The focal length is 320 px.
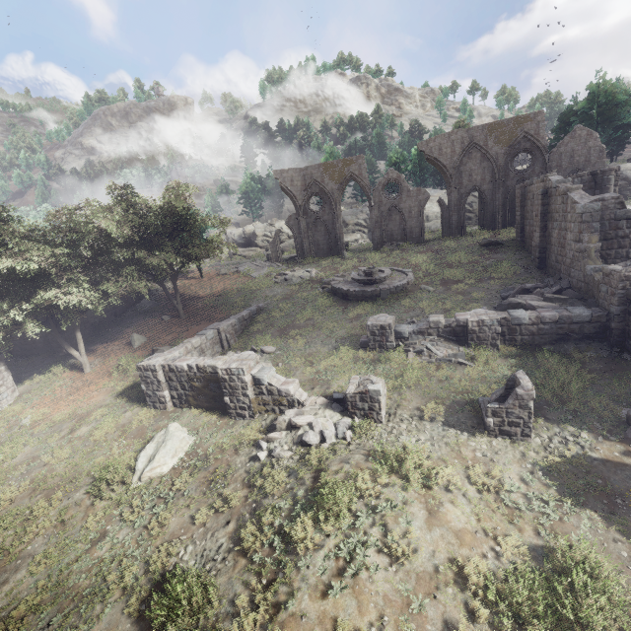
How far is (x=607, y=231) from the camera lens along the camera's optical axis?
15477 millimetres

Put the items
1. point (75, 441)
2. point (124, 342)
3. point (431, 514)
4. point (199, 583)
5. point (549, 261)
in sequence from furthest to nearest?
point (124, 342) > point (549, 261) > point (75, 441) > point (431, 514) > point (199, 583)

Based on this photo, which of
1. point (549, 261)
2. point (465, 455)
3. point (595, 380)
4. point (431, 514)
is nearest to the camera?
point (431, 514)

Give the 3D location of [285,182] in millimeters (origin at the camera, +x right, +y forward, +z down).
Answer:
(-3226, 33844, -14225)

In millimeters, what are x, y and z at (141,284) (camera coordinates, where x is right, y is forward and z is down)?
(-10755, 19500, -1920)

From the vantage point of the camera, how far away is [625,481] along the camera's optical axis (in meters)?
8.60

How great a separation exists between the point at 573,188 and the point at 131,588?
2485 cm

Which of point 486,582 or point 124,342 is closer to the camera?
point 486,582

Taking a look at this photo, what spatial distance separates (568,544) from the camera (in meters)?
7.52

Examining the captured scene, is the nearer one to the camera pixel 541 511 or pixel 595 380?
pixel 541 511

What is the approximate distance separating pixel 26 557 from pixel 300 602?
908cm

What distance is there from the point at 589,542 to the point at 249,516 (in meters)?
8.30

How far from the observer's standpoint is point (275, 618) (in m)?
6.34

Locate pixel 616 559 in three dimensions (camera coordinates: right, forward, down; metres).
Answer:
(6.77, 7.09, 5.48)

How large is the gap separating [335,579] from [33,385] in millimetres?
21770

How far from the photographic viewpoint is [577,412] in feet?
35.1

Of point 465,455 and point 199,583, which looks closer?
point 199,583

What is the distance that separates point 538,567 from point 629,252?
15874 mm

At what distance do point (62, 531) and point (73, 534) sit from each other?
529 millimetres

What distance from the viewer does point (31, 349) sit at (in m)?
22.9

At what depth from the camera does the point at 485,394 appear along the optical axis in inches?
476

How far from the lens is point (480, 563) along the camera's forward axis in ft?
23.1

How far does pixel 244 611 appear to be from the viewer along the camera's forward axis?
6715 mm
